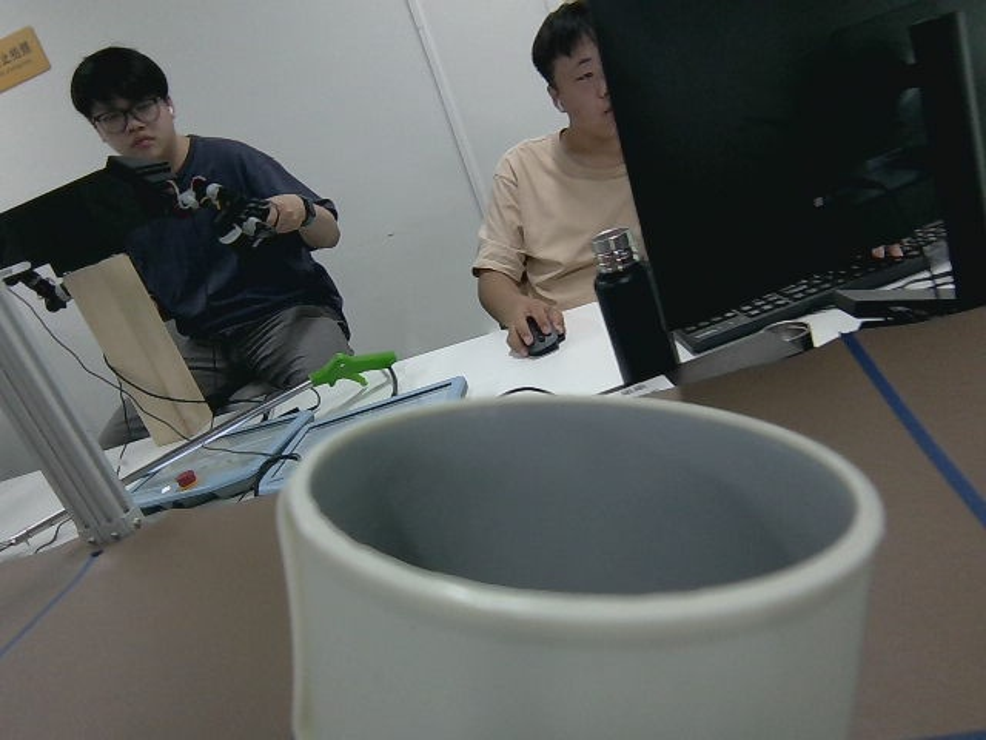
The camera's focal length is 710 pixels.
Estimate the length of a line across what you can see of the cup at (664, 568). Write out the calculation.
True size ≈ 8.6 cm
Opposite edges: (285, 568), (869, 568)
Size in the image = 869 - 285 = 584 px
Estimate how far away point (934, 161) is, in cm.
63.9
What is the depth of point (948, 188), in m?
0.635
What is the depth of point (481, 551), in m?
0.147
